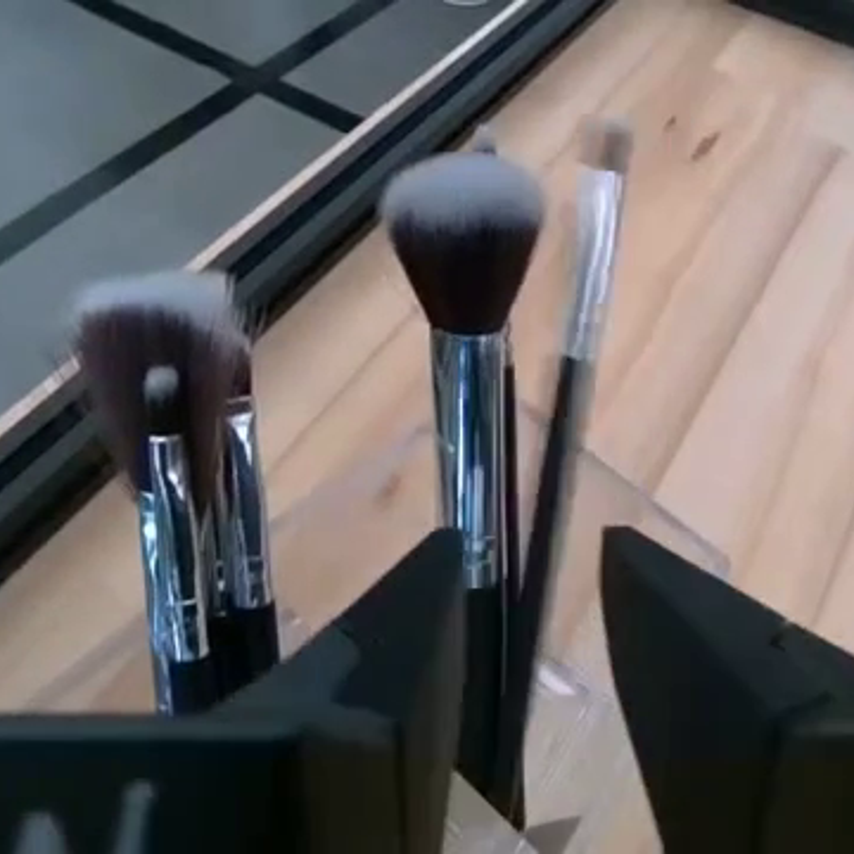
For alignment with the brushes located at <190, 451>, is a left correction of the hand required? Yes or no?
Yes.
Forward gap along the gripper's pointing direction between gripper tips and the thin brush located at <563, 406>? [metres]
0.031 m.
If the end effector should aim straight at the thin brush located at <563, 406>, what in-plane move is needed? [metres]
0.006 m right and 0.014 m up should do it.
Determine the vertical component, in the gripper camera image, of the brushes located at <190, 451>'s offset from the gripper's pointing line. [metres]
Shift 0.018 m up to line up.
